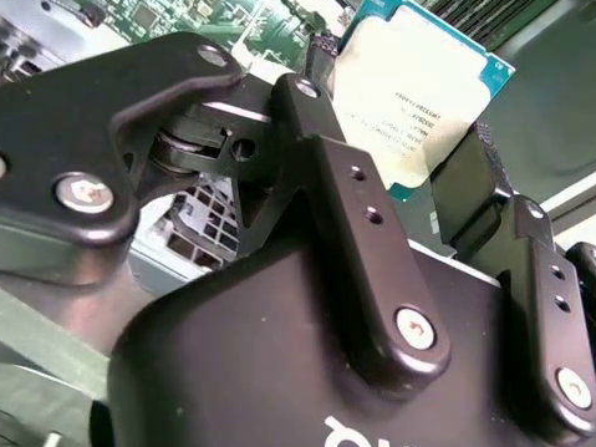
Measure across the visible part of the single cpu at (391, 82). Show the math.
Physical size: about 4.1 cm
Endpoints: (340, 42), (461, 138)
Size in the image = sqrt((461 - 340)^2 + (138 - 42)^2) = 154 px
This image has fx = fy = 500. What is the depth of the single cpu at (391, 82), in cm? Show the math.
Distance = focal length * physical size / size in the image = 500 * 4.1 / 154 = 13.3 cm
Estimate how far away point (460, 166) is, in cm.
13.4
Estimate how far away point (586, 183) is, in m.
0.19
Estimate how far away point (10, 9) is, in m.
0.31
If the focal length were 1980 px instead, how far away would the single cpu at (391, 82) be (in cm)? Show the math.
Distance = focal length * physical size / size in the image = 1980 * 4.1 / 154 = 52.7 cm
